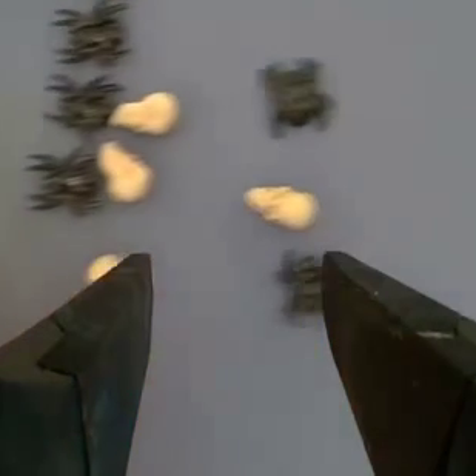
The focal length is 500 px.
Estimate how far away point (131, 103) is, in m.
0.199
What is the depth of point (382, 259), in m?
0.199
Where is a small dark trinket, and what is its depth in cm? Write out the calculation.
Location: (299, 100)
Opposite edges: (291, 63), (304, 125)
Size in the image = √((304 − 291)² + (125 − 63)²) = 63 px
Physical size ≈ 2.6 cm
Distance = focal length × physical size / size in the image = 500 × 2.6 / 63 = 20.6 cm
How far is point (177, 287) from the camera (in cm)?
20.1
